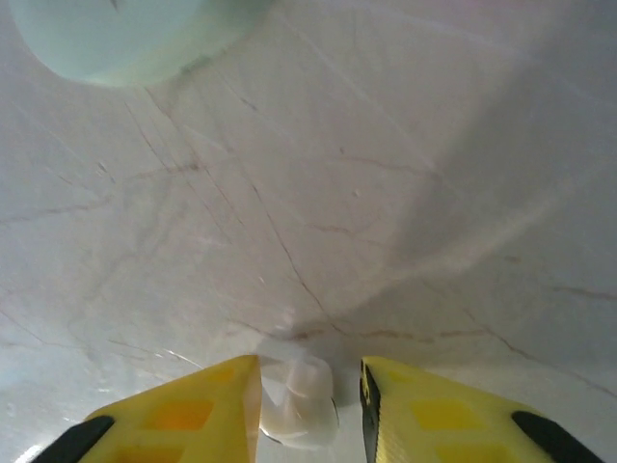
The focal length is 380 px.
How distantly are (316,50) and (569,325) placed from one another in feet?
0.259

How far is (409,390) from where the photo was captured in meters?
0.072

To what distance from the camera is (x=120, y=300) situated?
0.126 metres

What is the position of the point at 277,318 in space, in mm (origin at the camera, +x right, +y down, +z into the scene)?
(-7, 24, 104)

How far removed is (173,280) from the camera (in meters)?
0.115

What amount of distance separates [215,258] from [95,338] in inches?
2.61

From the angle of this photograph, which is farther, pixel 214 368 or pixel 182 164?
pixel 182 164

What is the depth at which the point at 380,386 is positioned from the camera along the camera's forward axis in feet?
0.240

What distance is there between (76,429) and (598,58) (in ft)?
0.353

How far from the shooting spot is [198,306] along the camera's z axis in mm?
114

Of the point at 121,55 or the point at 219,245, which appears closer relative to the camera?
the point at 121,55

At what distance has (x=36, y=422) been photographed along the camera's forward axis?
16.6cm

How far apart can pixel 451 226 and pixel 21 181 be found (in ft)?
0.461

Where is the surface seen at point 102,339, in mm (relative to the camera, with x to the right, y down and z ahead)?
(-72, 38, 135)

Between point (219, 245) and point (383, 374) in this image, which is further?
point (219, 245)

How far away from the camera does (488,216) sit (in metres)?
0.078

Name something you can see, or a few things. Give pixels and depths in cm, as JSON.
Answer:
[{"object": "loose bud", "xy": [297, 403], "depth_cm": 10.0}]

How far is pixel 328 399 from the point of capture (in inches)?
3.98
